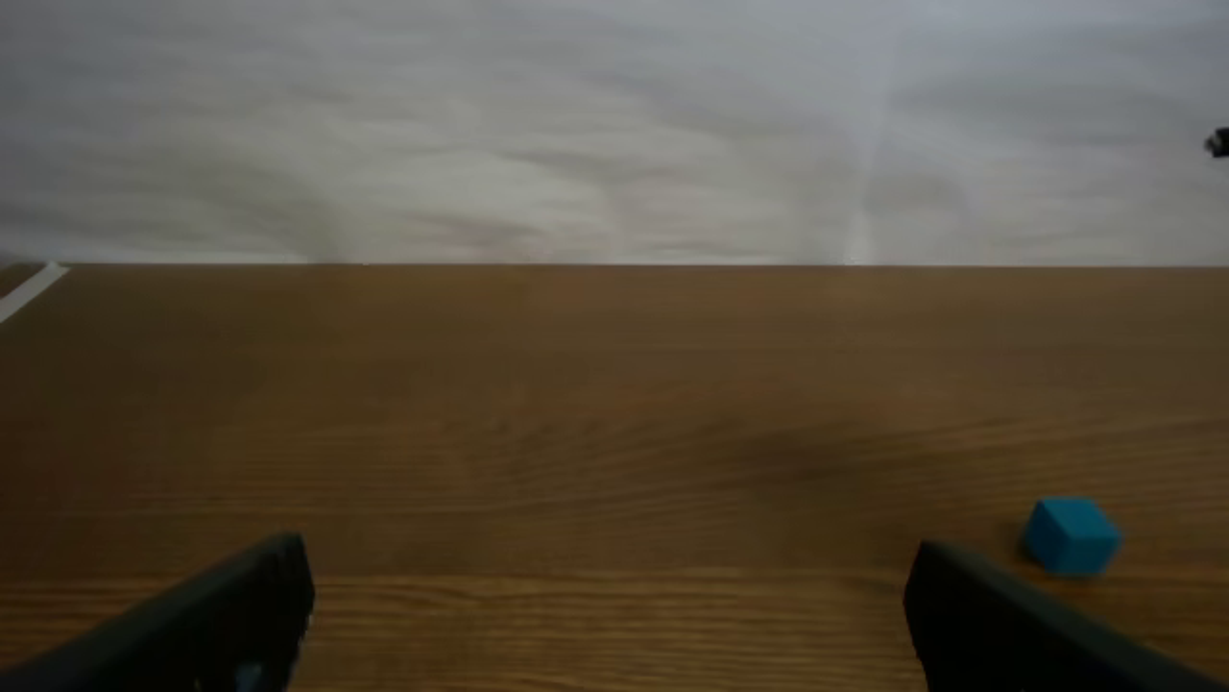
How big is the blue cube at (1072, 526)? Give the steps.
Physical size ~ 3.7 cm
Opposite edges: (1072, 498), (1072, 575)
Apparent size = 575 - 498 = 77 px
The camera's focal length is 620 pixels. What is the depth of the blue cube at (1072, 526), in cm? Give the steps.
Distance from the camera = focal length * physical size / apparent size = 620 * 3.7 / 77 = 29.8 cm
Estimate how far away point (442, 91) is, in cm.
55.4
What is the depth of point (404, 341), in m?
0.501
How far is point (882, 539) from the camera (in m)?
0.328
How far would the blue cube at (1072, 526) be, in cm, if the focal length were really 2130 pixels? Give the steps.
Distance from the camera = focal length * physical size / apparent size = 2130 * 3.7 / 77 = 102.4 cm
